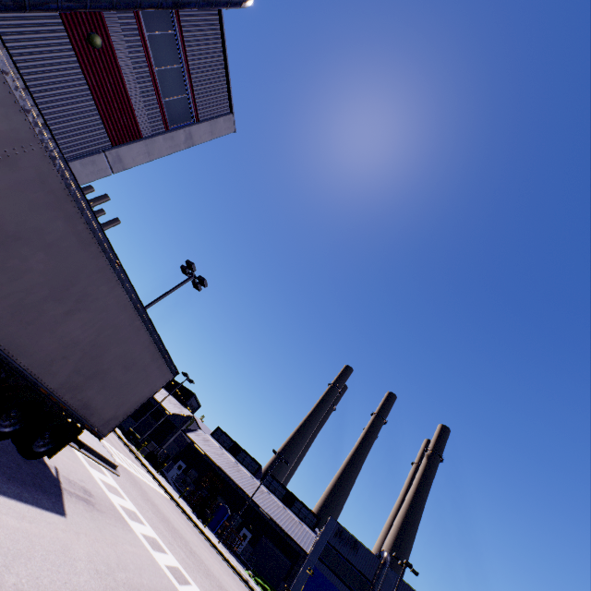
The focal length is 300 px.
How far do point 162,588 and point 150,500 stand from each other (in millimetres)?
11376

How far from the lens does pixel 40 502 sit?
6.07 metres

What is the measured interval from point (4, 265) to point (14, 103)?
267cm

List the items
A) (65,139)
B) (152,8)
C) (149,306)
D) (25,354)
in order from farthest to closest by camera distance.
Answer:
(149,306)
(65,139)
(152,8)
(25,354)

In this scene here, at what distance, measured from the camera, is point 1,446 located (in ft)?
21.6

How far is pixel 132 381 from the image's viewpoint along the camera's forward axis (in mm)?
8883

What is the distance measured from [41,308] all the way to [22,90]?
3892 millimetres

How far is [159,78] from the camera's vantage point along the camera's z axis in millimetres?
13141

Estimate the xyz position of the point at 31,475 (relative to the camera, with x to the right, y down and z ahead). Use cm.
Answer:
(-603, 411, 676)

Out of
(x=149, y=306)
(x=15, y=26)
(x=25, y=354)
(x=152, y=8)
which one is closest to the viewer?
(x=25, y=354)

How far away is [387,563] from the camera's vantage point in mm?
33500

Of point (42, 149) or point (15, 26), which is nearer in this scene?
point (42, 149)

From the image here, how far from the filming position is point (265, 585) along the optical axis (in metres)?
30.8

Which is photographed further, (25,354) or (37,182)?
(25,354)

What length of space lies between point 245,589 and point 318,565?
16605mm

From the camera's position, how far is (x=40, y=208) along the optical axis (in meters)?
5.36

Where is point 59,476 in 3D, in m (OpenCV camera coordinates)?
(-6.54, 5.00, 8.19)

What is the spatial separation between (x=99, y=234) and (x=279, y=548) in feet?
164

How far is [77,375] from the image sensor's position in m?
7.34

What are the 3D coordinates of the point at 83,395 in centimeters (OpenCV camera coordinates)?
(-554, 262, 773)

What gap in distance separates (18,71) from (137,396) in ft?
26.8

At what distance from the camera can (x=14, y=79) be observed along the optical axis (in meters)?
4.45

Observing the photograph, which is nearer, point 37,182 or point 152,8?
point 37,182
